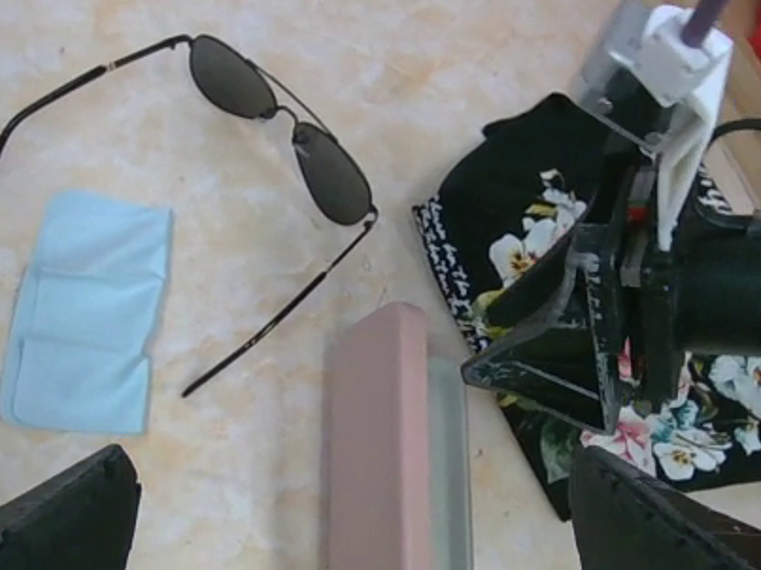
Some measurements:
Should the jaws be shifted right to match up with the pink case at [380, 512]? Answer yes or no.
Yes.
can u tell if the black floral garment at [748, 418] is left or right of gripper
Right.
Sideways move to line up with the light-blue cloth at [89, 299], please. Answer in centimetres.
13.6 centimetres left.
